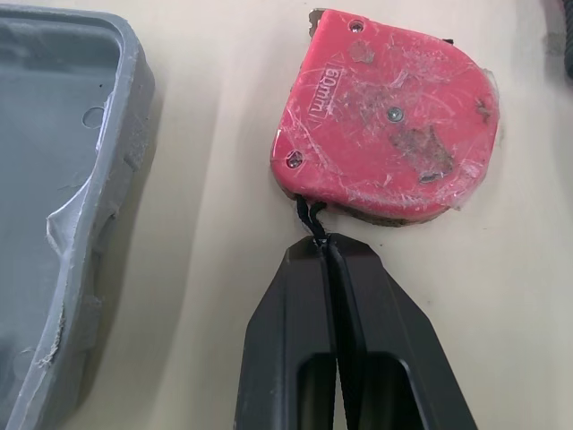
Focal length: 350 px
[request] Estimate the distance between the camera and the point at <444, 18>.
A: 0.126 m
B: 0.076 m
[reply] A
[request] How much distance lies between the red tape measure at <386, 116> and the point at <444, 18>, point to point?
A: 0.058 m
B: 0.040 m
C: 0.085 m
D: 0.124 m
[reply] A
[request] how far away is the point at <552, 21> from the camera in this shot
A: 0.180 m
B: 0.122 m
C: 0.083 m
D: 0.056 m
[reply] B
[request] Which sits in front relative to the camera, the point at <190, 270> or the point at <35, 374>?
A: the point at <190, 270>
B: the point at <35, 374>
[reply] B
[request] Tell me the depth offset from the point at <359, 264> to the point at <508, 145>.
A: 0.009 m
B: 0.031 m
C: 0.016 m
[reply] B
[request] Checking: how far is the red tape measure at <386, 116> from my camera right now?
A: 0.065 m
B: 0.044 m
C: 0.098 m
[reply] C
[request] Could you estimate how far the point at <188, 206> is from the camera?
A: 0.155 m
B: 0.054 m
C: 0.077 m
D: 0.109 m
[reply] D
